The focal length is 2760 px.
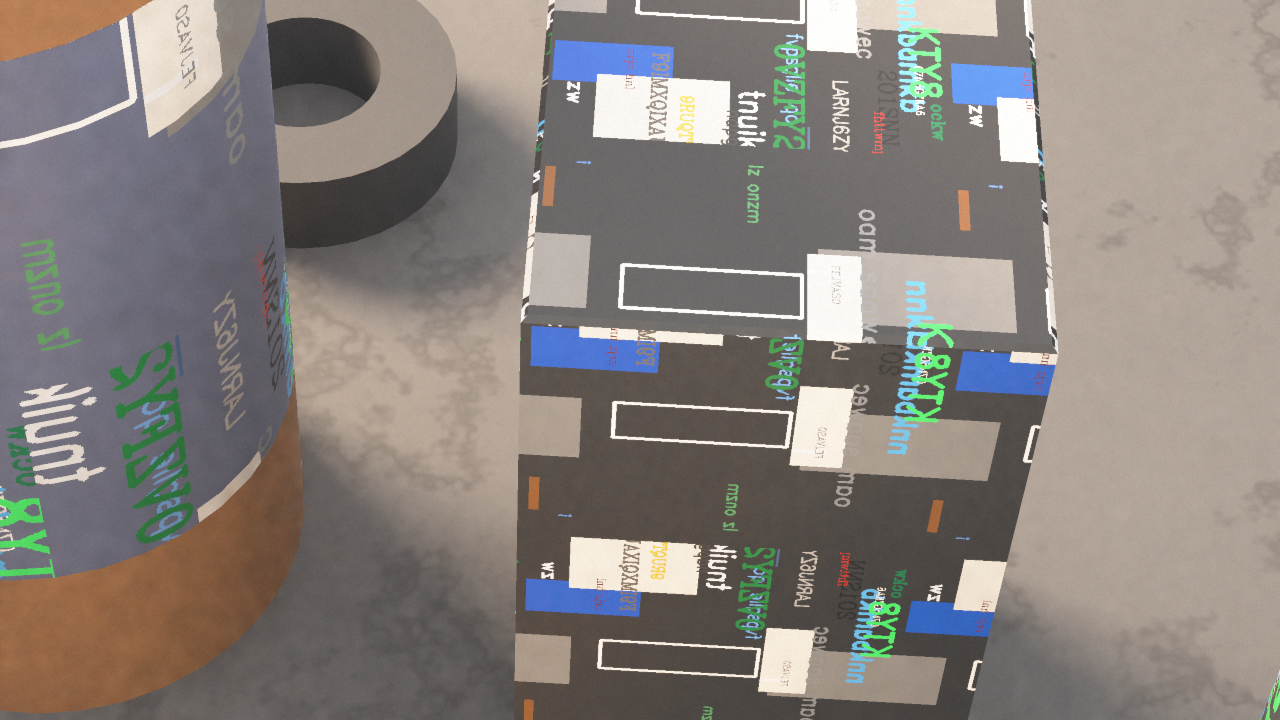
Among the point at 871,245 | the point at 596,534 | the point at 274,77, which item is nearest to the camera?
the point at 871,245

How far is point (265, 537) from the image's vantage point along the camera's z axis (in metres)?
0.484

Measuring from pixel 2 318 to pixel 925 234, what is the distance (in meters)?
0.143

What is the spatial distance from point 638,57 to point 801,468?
58 mm

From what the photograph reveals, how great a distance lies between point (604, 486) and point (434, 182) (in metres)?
0.220

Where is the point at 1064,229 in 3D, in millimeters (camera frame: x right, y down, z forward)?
(87, -27, 567)

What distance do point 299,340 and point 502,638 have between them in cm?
8.1

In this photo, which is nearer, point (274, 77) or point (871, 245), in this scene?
point (871, 245)

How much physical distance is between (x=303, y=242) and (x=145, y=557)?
0.113 metres

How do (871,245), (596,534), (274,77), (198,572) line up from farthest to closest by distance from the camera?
(274,77) > (198,572) > (596,534) > (871,245)

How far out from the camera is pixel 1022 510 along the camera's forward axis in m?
0.520

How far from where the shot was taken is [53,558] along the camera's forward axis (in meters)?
0.448

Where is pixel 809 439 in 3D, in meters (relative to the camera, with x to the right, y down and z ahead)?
(0.021, 0.010, 0.344)

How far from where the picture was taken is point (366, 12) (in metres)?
0.572

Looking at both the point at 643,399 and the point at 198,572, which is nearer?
the point at 643,399

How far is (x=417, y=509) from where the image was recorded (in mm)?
514

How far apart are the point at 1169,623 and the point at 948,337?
0.628 ft

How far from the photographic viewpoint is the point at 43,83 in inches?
14.61

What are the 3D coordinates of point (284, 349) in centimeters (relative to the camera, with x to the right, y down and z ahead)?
(-6.0, -0.2, 46.7)

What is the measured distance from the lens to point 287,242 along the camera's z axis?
1.816ft

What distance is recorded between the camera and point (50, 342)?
0.409 meters

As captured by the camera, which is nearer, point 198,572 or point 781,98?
point 781,98

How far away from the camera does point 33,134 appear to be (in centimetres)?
37.7
